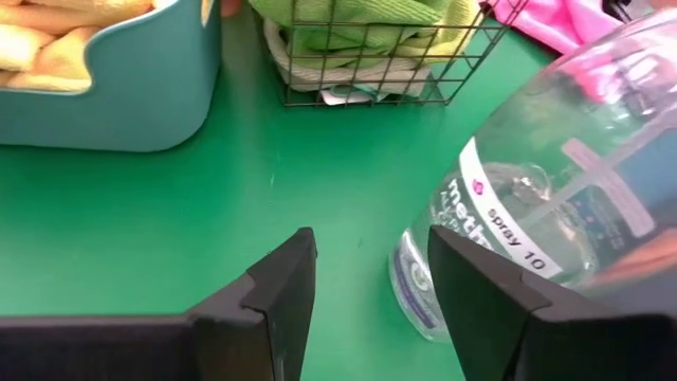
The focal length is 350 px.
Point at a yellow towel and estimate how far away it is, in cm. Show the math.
Location: (22, 40)
Edges: (26, 28), (26, 69)
Apparent size = 69 - 28 = 41 px
Physical size ≈ 2.2 cm
Depth = focal length · physical size / apparent size = 350 · 2.2 / 41 = 18.8 cm
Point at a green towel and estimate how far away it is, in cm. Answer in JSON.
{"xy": [346, 36], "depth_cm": 23.8}
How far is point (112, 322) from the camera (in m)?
0.035
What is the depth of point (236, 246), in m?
0.237
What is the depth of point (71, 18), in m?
0.187
